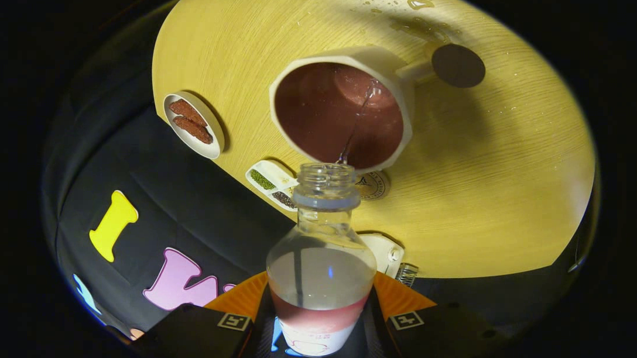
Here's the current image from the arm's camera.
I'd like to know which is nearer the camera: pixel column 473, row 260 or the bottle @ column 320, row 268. the bottle @ column 320, row 268
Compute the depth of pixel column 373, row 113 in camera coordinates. about 17.1 centimetres
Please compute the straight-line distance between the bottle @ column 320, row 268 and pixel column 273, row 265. about 2.8 centimetres
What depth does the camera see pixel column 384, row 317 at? about 6.6 centimetres
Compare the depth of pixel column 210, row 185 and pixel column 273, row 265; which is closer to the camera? pixel column 273, row 265
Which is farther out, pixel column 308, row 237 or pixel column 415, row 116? pixel column 415, row 116
